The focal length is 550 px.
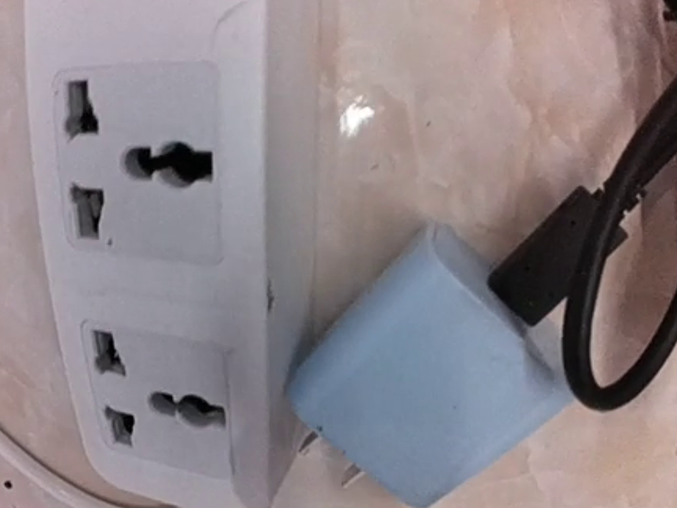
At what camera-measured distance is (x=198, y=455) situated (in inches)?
4.35

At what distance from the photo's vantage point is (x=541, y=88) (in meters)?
0.101

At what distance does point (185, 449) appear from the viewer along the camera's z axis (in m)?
0.110

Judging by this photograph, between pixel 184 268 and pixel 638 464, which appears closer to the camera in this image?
pixel 184 268

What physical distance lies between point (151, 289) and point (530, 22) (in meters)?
0.088

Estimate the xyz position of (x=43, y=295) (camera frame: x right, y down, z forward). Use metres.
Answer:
(-0.086, 0.012, 0.145)

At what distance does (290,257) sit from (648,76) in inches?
3.15

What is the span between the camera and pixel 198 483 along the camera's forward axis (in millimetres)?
113

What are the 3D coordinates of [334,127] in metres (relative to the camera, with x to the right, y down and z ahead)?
(-0.001, -0.026, 0.112)

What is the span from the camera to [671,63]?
93mm

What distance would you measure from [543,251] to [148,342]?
0.076 metres

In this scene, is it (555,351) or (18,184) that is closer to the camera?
(555,351)

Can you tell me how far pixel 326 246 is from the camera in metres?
0.121

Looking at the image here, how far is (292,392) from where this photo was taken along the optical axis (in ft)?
0.353

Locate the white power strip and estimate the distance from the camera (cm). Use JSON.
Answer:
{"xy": [170, 196], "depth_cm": 9.1}

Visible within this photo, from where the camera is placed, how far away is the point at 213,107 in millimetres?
85

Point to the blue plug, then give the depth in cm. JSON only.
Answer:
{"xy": [428, 369], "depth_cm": 9.7}

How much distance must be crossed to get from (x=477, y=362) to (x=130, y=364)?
6.8 cm
